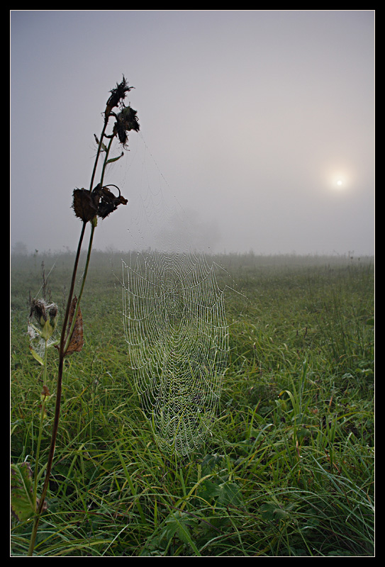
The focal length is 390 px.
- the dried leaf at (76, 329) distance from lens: 58.5 centimetres
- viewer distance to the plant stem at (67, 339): 59.0 centimetres
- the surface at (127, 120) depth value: 58.0 centimetres
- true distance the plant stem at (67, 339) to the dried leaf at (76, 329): 2.2 centimetres
